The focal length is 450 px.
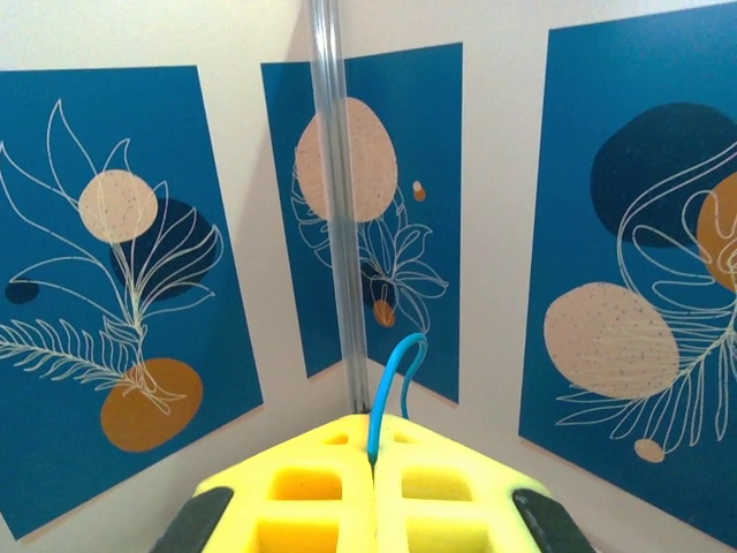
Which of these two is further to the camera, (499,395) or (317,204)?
(317,204)

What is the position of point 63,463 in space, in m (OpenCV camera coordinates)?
(-0.448, 0.277, 0.664)

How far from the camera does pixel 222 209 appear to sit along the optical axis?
747 mm

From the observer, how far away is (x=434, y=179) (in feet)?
2.399

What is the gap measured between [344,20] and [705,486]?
867 mm

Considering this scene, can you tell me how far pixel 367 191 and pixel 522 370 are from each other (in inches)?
16.43

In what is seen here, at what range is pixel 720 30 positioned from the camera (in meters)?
0.427

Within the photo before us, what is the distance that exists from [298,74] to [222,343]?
0.491m

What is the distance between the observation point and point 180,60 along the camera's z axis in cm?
65.1

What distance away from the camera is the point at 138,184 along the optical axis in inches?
25.59

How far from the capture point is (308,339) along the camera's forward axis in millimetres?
940

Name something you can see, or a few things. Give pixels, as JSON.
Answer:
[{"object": "blue cable", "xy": [385, 385]}]

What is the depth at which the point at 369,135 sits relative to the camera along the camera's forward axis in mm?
808

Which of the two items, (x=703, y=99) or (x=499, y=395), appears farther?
(x=499, y=395)

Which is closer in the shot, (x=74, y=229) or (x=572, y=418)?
(x=74, y=229)

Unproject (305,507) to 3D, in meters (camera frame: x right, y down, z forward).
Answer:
(-0.008, 0.031, 0.060)

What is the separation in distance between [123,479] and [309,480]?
822 millimetres

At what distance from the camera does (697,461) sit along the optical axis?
1.846ft
